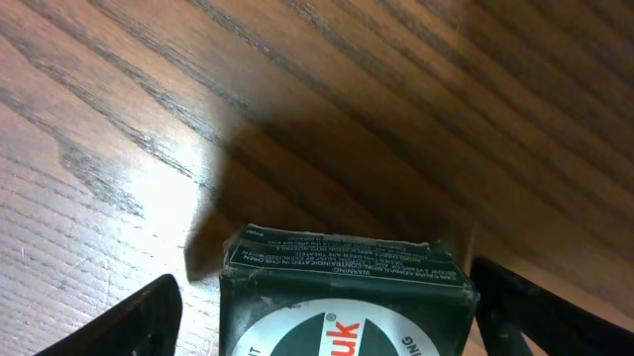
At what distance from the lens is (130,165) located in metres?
0.09

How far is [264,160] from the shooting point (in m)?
0.09

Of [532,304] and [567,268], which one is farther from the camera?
[567,268]

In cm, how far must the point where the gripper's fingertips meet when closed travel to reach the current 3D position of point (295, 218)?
2.3

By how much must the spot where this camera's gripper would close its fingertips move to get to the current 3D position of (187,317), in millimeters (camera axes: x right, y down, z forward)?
(-43, 13, 13)

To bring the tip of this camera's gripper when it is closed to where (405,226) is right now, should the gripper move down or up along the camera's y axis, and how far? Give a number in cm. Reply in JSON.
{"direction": "up", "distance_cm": 2.0}

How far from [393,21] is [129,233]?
3.81 inches

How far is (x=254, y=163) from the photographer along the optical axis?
9.1cm

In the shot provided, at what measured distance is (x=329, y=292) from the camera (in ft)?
0.23

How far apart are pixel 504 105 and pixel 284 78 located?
0.06 meters

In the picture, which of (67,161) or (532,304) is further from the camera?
(67,161)

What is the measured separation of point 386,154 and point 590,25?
0.190ft

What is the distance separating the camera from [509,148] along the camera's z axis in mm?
88

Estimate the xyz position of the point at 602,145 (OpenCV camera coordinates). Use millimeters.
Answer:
(79, -8, 87)

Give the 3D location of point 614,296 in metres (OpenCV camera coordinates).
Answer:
(0.097, 0.038, 0.103)

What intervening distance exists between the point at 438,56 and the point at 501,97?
20 mm

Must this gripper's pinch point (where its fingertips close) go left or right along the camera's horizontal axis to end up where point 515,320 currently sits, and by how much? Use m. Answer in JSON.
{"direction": "right", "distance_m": 0.045}

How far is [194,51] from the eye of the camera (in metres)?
0.08

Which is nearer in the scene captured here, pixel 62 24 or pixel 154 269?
pixel 62 24

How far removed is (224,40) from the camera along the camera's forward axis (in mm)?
81

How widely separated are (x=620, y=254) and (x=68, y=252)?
172 mm

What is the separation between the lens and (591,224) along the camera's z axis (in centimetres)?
9.5

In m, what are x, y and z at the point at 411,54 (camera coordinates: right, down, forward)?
(0.025, -0.031, 0.081)

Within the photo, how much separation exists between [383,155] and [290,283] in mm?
42

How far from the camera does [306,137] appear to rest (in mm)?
88
